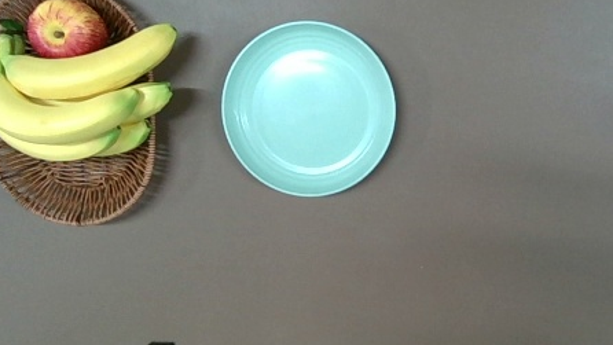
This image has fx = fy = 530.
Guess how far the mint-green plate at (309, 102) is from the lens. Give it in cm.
62.4 cm
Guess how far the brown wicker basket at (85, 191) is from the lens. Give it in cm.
64.9 cm
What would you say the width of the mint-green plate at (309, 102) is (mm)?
198 mm
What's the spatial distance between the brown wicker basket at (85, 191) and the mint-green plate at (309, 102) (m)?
0.298 m
